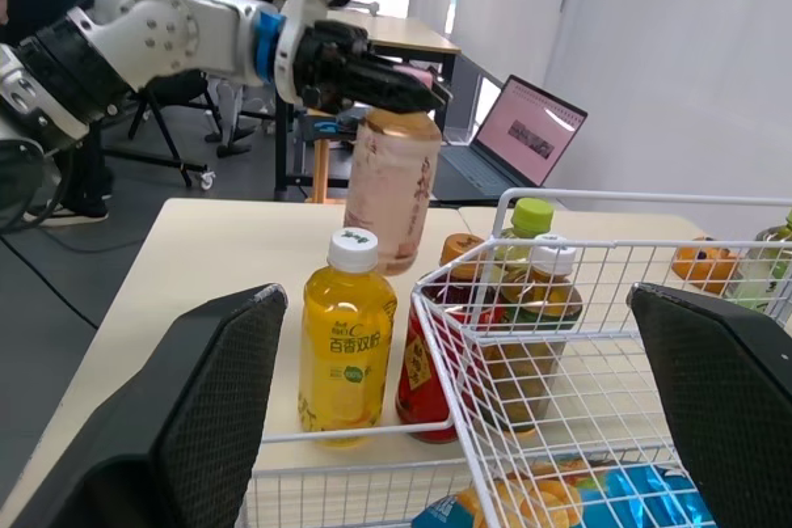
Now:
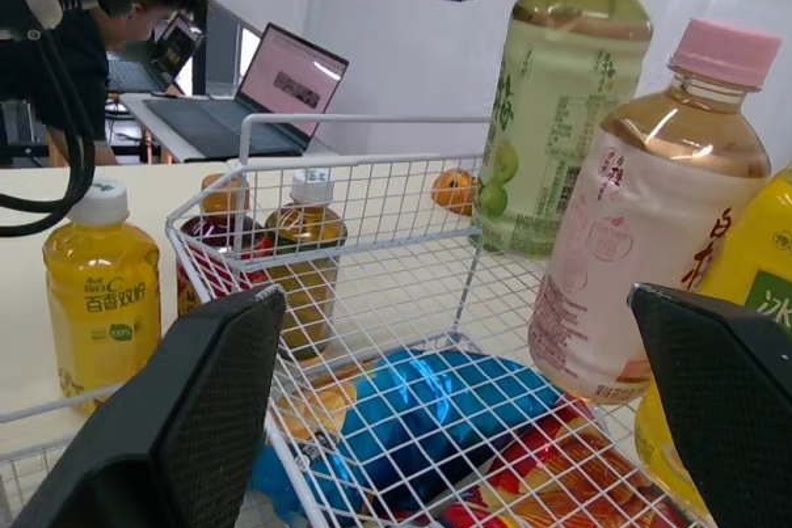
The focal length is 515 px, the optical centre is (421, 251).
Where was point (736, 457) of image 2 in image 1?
on the gripper
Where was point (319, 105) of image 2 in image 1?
[551, 156]
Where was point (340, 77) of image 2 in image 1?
[576, 129]
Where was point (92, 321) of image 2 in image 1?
[332, 360]
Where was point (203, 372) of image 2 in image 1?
on the gripper
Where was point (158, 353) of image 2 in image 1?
on the gripper
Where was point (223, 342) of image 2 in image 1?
on the gripper
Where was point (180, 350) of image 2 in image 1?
on the gripper
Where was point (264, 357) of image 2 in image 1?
on the gripper
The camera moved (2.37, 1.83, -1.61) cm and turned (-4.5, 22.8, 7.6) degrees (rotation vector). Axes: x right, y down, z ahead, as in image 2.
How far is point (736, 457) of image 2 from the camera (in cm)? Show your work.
Same point in image 1: it moves with the camera, so can't triangulate
Estimated depth ~ 7.2 cm
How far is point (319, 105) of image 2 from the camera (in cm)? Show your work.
Same point in image 1: (551, 156)
Lens distortion: small
With the camera's turn undone = (551, 156) rotated by (4.5, -22.8, -7.6) degrees = (327, 112)
Disparity in x = 327 - 319 = 8 px, too small to triangulate
Estimated depth ~ 107.9 cm
